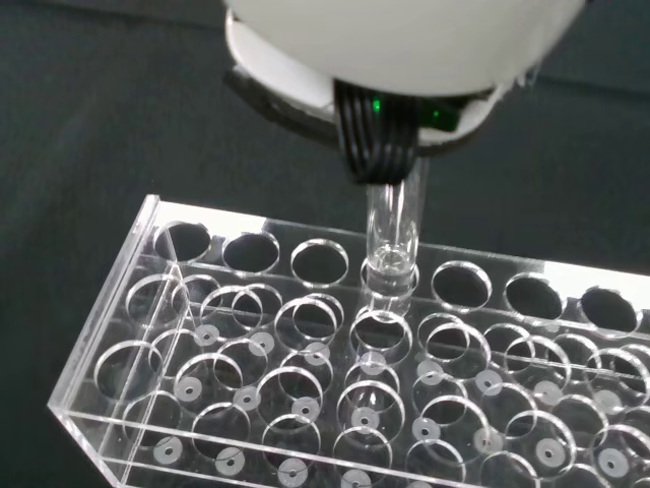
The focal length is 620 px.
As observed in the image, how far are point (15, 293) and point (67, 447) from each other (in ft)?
0.26

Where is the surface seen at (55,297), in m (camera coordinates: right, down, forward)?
(-0.122, 0.023, 0.280)

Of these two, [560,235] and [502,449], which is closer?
[502,449]

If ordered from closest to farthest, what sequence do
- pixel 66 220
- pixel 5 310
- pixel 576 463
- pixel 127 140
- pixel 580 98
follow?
pixel 576 463 < pixel 5 310 < pixel 66 220 < pixel 127 140 < pixel 580 98

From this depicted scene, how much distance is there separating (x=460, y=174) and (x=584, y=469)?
0.16m

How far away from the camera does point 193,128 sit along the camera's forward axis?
0.35m

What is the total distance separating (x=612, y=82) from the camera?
15.36 inches

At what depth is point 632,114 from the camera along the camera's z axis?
0.37 meters

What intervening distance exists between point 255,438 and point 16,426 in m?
0.09

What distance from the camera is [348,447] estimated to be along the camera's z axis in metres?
0.24

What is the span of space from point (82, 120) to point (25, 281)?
0.354 ft

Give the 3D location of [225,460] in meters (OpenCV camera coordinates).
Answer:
(-0.038, 0.081, 0.235)

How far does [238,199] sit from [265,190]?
0.01 m

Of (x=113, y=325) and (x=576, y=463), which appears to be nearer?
(x=113, y=325)

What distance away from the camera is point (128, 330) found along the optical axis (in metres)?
0.21

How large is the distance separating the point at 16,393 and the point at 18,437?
0.02 m

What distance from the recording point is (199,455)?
0.773 ft

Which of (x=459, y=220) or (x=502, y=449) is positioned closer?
(x=502, y=449)

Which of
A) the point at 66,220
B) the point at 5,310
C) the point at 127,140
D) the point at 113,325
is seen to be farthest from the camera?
the point at 127,140

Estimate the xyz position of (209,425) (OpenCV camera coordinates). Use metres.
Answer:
(-0.046, 0.070, 0.241)

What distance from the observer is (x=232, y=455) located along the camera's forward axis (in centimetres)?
23.6

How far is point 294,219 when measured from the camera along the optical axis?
31.3cm

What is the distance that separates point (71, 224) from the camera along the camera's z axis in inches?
11.99
